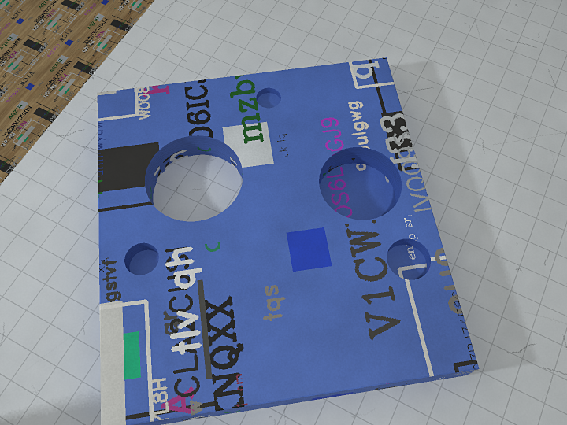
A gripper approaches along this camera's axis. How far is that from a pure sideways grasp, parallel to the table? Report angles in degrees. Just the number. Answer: 65
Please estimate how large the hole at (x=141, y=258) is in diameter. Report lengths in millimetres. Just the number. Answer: 17
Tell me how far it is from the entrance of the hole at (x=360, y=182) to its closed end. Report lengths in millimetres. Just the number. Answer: 18
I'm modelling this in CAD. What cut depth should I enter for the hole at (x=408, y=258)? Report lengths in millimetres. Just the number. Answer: 8
